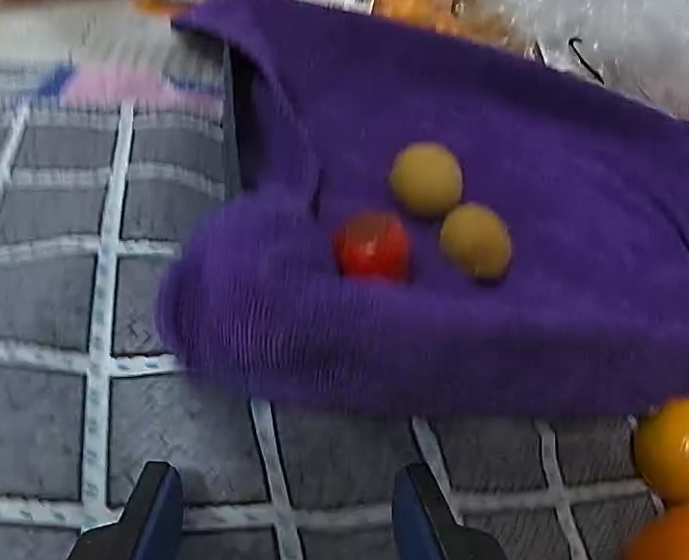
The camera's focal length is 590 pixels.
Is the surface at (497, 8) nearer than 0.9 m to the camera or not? Yep
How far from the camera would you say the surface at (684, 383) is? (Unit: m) About 0.172 m
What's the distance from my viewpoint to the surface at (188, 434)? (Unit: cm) About 12.8 cm
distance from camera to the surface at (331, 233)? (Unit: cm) About 19.0 cm
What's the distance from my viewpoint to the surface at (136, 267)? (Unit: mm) About 156 mm
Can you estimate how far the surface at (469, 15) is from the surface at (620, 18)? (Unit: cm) About 11.0 cm
